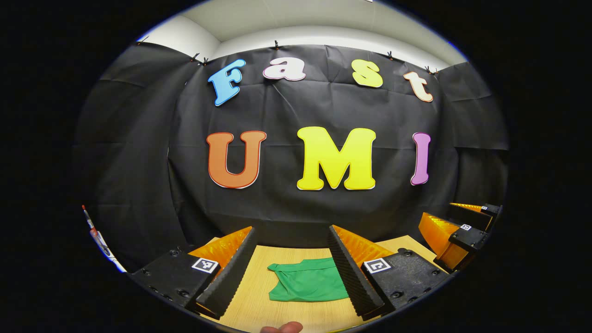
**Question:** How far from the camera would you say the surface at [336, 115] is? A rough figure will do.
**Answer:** Around 0.58 m

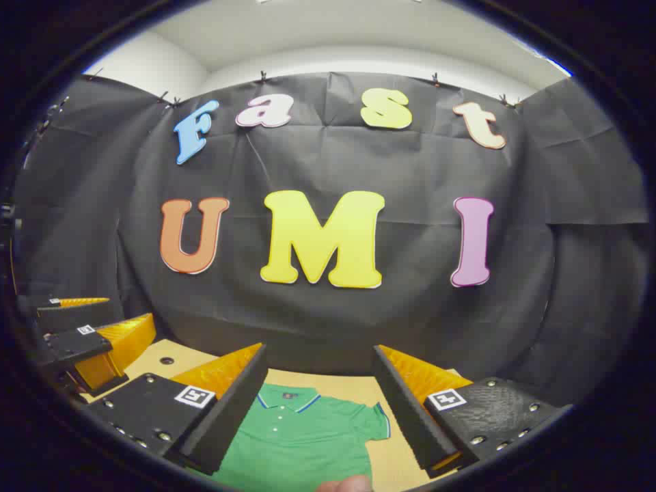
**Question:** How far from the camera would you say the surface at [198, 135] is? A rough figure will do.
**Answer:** Around 0.69 m

